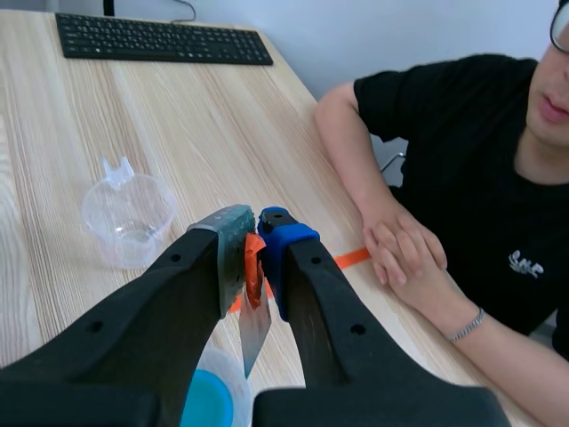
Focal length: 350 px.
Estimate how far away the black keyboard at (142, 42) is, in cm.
68.2
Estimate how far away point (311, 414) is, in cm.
4.3
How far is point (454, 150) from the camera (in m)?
0.559
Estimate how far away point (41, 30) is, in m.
0.617
